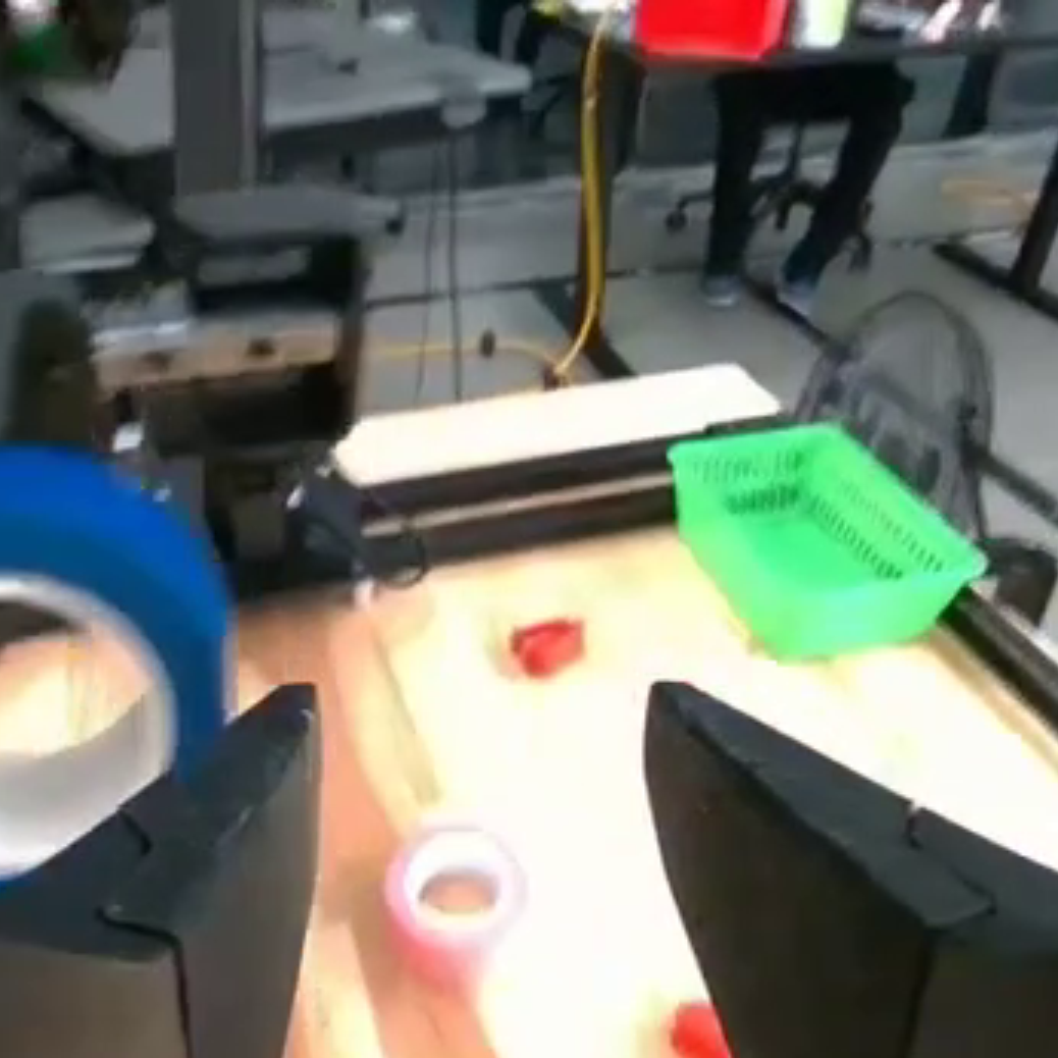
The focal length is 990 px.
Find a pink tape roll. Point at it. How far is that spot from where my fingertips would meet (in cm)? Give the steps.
Where the fingertips would meet: pixel (499, 721), depth ~ 10.9 cm
Pink tape roll: pixel (451, 943), depth ~ 38.9 cm
Forward = object depth - fingertip depth = 38.9 - 10.9 = 28.0 cm
Right of the fingertips ~ 0.8 cm
Down from the fingertips ~ 13.5 cm
Straight-line distance = sqrt(forward**2 + right**2 + down**2) = sqrt(28.0**2 + 0.8**2 + 13.5**2) = 31.1 cm
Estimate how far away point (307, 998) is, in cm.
39.7
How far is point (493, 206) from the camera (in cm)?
359.6
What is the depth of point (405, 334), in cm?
277.2
